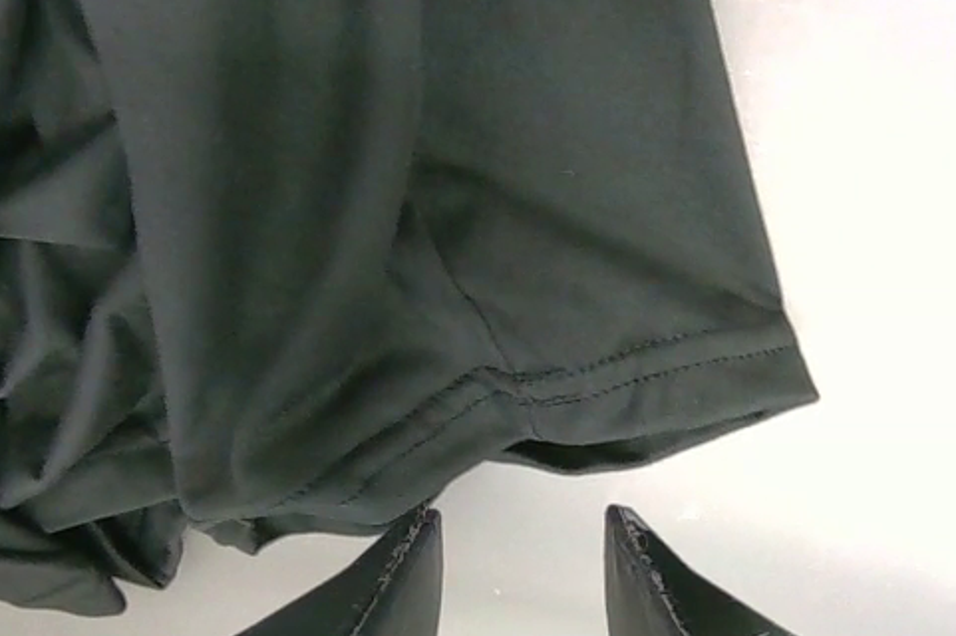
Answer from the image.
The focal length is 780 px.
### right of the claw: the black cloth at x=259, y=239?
No

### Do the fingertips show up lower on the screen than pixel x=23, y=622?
No

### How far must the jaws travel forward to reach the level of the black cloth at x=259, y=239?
About 1.6 inches

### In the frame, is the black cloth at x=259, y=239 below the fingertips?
No

